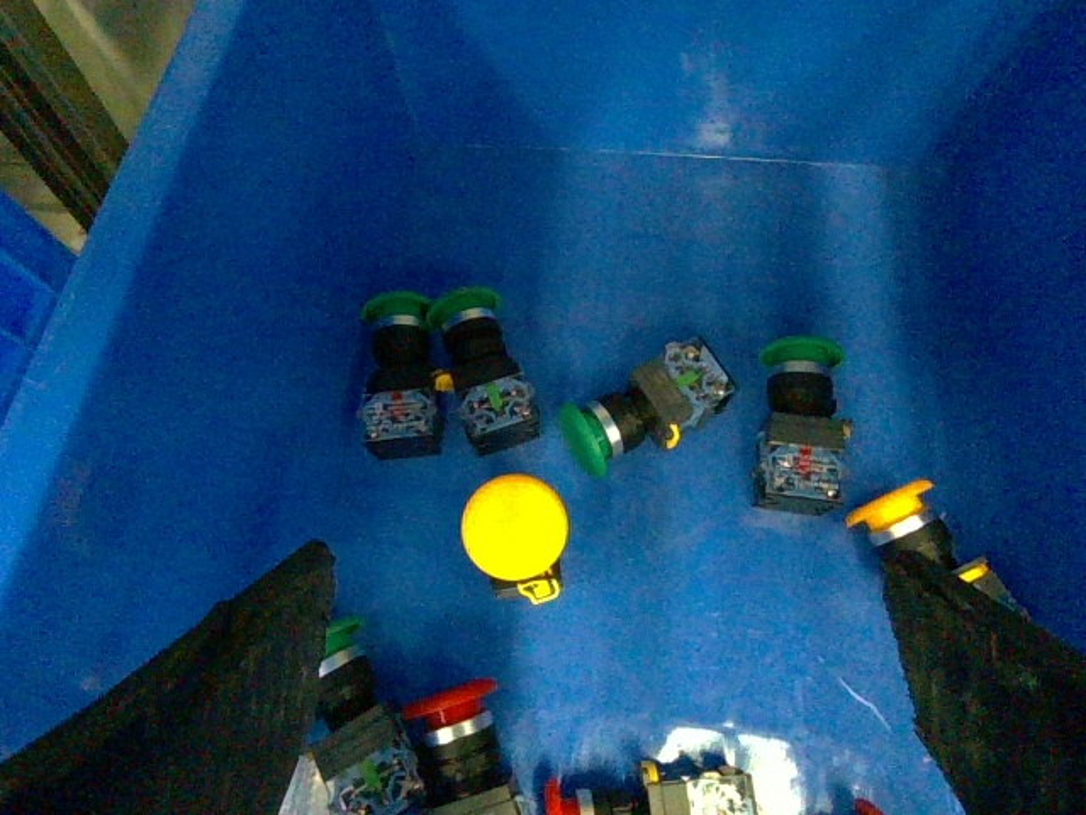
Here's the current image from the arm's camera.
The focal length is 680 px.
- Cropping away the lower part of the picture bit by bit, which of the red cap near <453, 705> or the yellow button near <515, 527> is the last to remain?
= the yellow button
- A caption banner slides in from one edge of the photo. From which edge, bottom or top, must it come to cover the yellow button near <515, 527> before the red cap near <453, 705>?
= top
